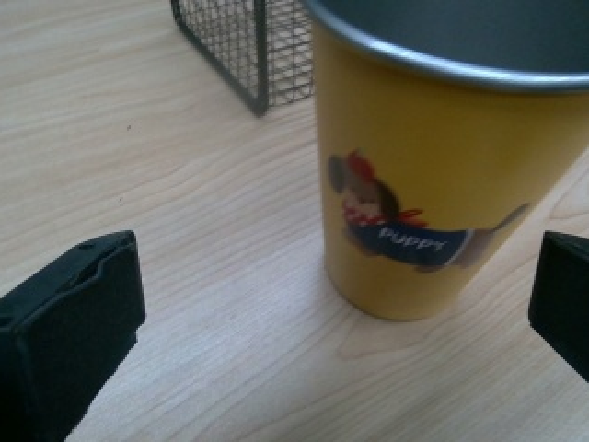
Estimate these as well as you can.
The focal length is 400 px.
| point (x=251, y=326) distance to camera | 6.2 inches |
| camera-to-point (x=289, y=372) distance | 5.8 inches |
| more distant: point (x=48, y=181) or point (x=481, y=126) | Point (x=48, y=181) |
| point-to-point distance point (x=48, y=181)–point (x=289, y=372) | 6.3 inches |
